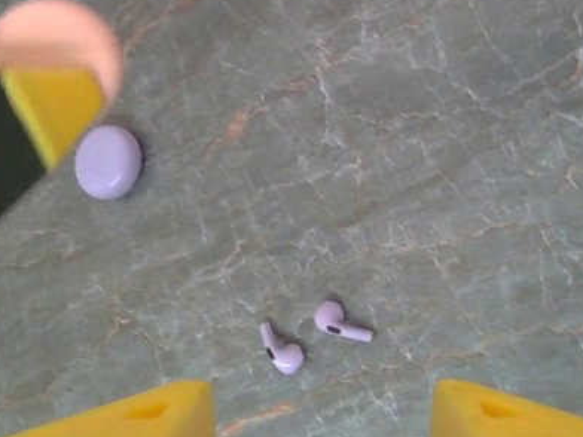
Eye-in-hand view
1. If you crop this photo a little at a time from the top edge, which of the round light purple disc at column 110, row 153 or the pink earbud at column 329, row 317 gets cut off first? Answer in JSON.
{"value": "the round light purple disc"}
2. If a wiper moved rightward across the whole photo, which would it pass later, the round light purple disc at column 110, row 153 or the pink earbud at column 329, row 317? Answer in JSON.
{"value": "the pink earbud"}
3. If this photo were printed on thin paper and held up to a light, would the round light purple disc at column 110, row 153 look to the right or left of the pink earbud at column 329, row 317 when seen from the front? Answer in JSON.
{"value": "left"}
